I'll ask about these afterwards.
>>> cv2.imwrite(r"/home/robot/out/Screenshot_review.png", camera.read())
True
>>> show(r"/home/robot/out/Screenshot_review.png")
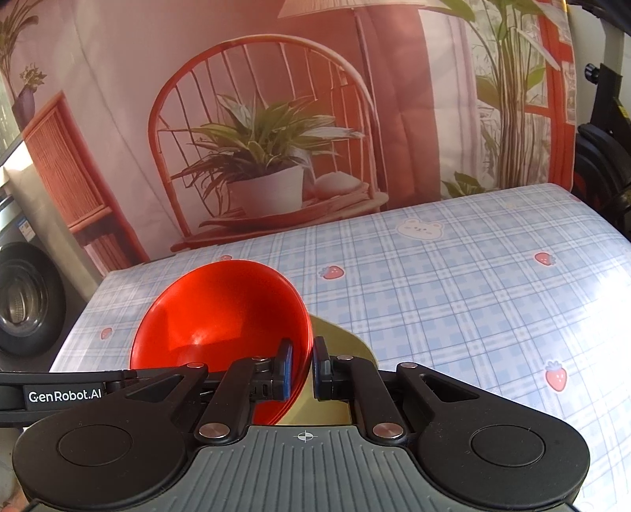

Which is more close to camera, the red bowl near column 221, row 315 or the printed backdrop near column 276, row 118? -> the red bowl
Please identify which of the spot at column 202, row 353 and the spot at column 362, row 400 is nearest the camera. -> the spot at column 362, row 400
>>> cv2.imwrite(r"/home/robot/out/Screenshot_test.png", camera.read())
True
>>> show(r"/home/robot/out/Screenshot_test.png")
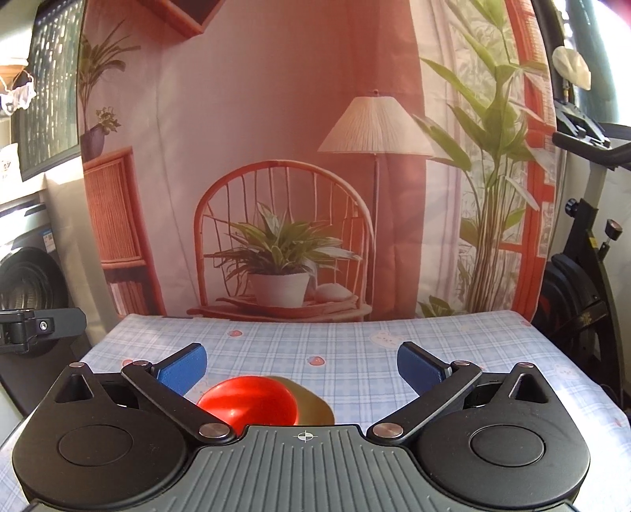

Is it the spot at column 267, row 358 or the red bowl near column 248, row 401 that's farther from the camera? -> the spot at column 267, row 358
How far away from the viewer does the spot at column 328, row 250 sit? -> 64.8 centimeters
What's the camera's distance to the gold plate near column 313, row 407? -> 31.5 centimeters
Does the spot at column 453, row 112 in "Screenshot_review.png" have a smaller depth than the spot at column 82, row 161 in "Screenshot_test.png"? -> yep
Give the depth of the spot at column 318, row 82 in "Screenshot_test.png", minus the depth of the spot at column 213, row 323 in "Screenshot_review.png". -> 31.7 centimeters
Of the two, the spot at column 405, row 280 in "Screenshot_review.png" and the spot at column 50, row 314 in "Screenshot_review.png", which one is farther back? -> the spot at column 50, row 314 in "Screenshot_review.png"
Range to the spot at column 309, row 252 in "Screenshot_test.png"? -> 65.1 centimeters
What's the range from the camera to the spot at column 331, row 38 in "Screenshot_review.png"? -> 35.0 centimeters
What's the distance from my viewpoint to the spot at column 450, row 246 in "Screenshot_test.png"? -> 62.1 centimeters
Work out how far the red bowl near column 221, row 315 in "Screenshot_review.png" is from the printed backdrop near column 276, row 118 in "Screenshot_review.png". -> 38.8 centimeters
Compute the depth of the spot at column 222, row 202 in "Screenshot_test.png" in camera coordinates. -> 61.9 centimeters
